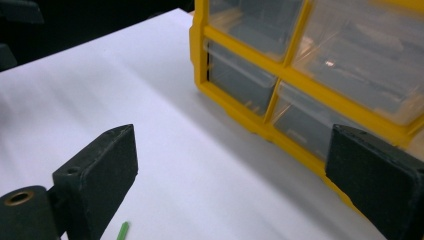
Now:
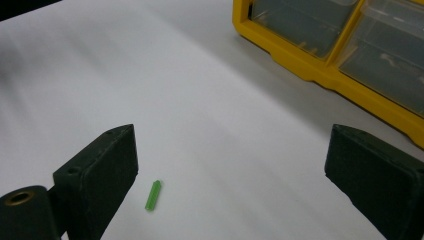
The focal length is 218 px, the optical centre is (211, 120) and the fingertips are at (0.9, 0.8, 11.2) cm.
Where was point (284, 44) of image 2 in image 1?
[234, 103]
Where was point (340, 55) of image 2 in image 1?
[272, 117]
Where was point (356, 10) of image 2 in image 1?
[274, 91]
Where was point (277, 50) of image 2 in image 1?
[228, 108]
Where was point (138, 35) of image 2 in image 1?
[116, 90]
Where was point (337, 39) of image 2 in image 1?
[268, 105]
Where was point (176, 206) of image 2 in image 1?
out of view
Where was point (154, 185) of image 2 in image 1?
[123, 226]
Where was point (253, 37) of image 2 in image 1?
[210, 96]
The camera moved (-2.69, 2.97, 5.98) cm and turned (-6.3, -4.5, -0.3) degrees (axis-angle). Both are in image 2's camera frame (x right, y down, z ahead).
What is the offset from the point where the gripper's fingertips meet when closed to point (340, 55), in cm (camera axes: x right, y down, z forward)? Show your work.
In image 1: (272, 117)
Lens distortion: small
Corrected for the turn = (272, 117) rotated by (6.3, 4.5, 0.3) degrees = (292, 93)
Disparity in x = 292 − 340 = -48 px
Pixels from centre = 292 − 211 = 81 px
Depth = (focal length × move right − pixels from centre × move ahead) / disparity = (218 × (-2.69) − 81 × 5.98) / (-48) = (-586.42 − 484.38) / (-48) = -1070.8 / (-48) = 22.3 cm
Right of the camera ≈ 13.4 cm
Down from the camera ≈ -6.7 cm
Offset = (right, down, depth) − fingertips = (13.4, -6.7, 22.3) − (0.9, 0.8, 11.2) = (12.5, -7.5, 11.1) cm
Between the fingers? no
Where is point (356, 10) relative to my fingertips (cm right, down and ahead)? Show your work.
In image 1: (274, 91)
Lens distortion: small
Corrected for the turn = (274, 91) rotated by (6.3, 4.5, 0.3) degrees = (295, 65)
Disparity in x = 295 − 356 = -61 px
Pixels from centre = 295 − 211 = 84 px
Depth = (focal length × move right − pixels from centre × move ahead) / disparity = (218 × (-2.69) − 84 × 5.98) / (-61) = (-586.42 − 502.32) / (-61) = -1088.74 / (-61) = 17.8 cm
Right of the camera ≈ 12.0 cm
Down from the camera ≈ -9.1 cm
Offset = (right, down, depth) − fingertips = (12.0, -9.1, 17.8) − (0.9, 0.8, 11.2) = (11.1, -9.9, 6.6) cm
Between the fingers? no
